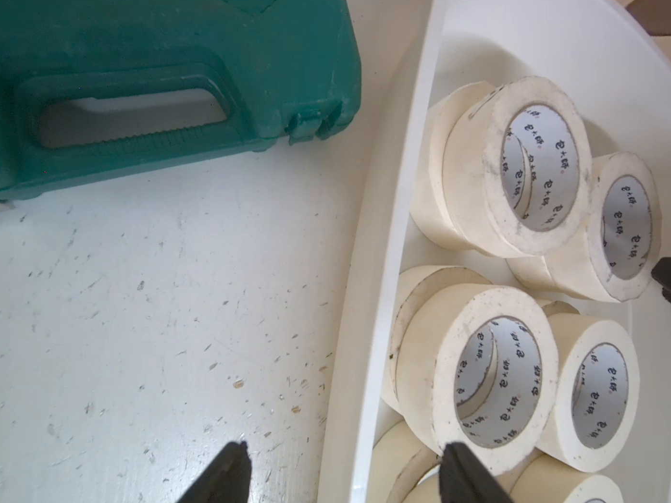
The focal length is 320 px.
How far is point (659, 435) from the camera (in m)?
0.305
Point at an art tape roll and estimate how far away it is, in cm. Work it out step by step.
Location: (600, 268)
Edge pixels: (562, 291), (654, 183)
Span in the image = sqrt((654 - 562)^2 + (291 - 183)^2) = 142 px
Real span ≈ 11.9 cm
Distance = focal length * real span / span in the image = 320 * 11.9 / 142 = 26.8 cm
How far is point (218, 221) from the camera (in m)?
0.203
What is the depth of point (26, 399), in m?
0.167
